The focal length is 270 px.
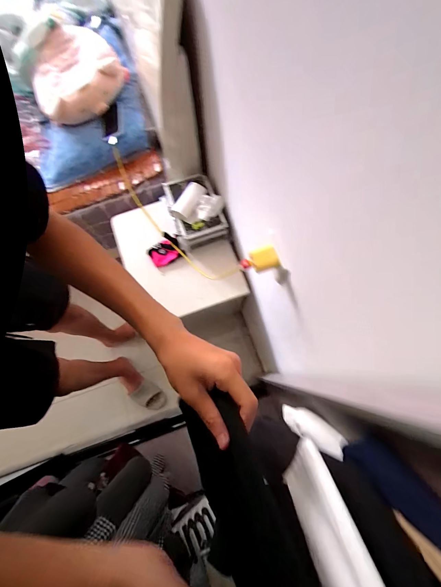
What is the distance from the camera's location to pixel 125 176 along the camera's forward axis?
37.29 inches

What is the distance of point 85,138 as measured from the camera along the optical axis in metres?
0.91

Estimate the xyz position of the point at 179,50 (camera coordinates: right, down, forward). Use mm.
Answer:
(-94, -552, 612)

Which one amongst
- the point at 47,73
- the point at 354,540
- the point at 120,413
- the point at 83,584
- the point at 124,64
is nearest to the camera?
the point at 354,540

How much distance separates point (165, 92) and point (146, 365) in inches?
41.89

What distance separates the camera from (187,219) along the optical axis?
83.0cm

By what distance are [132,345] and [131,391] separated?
21.4cm

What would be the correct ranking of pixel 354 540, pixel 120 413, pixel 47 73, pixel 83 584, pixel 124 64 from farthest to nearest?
pixel 120 413 → pixel 124 64 → pixel 47 73 → pixel 83 584 → pixel 354 540

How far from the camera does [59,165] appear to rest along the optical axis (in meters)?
0.96

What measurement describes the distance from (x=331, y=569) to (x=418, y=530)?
0.305 feet

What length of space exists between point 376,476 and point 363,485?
0.84 inches

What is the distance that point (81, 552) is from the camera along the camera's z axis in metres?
0.29

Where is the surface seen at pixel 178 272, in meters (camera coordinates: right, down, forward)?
(-0.140, -0.070, 0.907)

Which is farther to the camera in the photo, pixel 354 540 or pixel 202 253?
pixel 202 253

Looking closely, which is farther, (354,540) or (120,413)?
(120,413)

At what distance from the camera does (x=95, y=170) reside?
943 mm

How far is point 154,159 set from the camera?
0.94 meters

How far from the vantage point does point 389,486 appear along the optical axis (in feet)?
0.91

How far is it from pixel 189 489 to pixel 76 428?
50.5 cm

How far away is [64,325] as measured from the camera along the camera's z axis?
846 millimetres

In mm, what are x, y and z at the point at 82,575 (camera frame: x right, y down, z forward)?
(-133, 273, 261)

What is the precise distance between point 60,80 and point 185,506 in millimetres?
1432

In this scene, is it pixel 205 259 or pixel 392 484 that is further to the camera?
pixel 205 259
